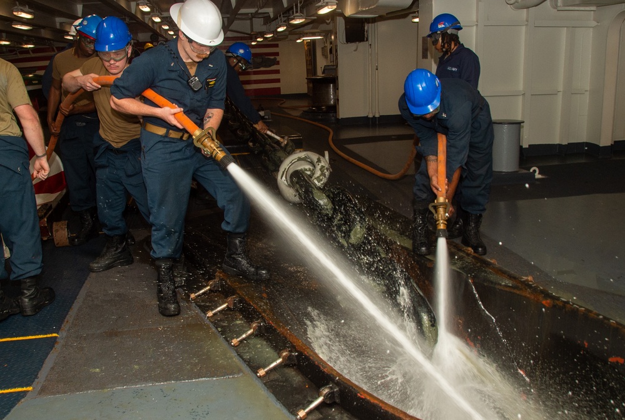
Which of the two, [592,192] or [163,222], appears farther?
[592,192]

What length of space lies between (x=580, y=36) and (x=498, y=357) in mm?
6308

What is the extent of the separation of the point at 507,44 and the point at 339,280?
5.08 meters

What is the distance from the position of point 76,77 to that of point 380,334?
8.99 ft

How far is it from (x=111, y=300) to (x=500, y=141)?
4.84m

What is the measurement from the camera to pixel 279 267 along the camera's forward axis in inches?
140

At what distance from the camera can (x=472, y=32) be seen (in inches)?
257

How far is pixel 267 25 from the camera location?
641 inches

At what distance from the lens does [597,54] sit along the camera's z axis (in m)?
7.10

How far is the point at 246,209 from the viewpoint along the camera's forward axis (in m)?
3.23

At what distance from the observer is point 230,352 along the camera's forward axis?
2.58 m

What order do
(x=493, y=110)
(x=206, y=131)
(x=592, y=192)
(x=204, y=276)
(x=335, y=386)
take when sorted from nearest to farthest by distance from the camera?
(x=335, y=386) → (x=206, y=131) → (x=204, y=276) → (x=592, y=192) → (x=493, y=110)

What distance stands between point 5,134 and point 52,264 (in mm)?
1319

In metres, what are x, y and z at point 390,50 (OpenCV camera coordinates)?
(1.81, -3.69, 11.14)

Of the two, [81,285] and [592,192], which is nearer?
[81,285]

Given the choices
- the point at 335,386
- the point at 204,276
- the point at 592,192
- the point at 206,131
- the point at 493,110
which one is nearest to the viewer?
the point at 335,386

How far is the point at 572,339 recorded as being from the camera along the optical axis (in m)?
2.31

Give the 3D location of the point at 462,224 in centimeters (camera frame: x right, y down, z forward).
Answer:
(127, 12, 409)

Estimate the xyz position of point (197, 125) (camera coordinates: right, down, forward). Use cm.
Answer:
(-72, -53, 300)

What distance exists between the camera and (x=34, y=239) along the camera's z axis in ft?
10.3

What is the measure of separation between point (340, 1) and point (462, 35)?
257 cm

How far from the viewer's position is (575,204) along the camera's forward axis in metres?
4.93

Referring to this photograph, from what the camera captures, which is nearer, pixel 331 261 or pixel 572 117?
pixel 331 261
